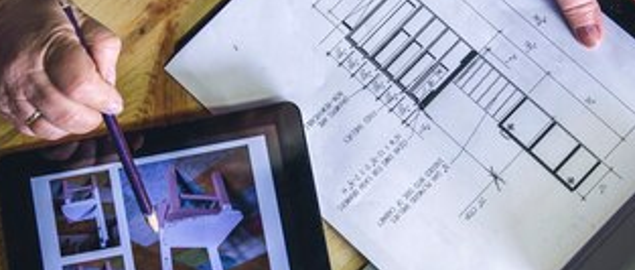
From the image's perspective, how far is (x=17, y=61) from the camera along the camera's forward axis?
25.6 inches

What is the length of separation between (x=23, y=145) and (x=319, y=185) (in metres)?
0.20

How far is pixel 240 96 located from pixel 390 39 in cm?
11

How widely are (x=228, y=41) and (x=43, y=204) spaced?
16 cm

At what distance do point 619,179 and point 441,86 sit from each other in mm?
129

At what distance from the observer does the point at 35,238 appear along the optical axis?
2.16ft

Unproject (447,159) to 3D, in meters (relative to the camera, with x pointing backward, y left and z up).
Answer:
(-0.66, -0.08, -0.02)

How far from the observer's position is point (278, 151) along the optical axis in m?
0.66

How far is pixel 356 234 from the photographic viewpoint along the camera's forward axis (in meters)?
0.66

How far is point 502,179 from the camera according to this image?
26.0 inches

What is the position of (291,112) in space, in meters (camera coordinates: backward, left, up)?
(-0.67, 0.02, 0.01)

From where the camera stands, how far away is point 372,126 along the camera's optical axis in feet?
2.19

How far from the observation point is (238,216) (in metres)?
0.66

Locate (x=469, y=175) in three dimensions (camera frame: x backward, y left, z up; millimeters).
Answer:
(-661, -98, -26)

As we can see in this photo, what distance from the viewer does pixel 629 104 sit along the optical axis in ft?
2.18

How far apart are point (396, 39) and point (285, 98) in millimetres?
84

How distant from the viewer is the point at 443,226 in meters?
0.66

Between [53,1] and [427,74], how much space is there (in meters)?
0.25
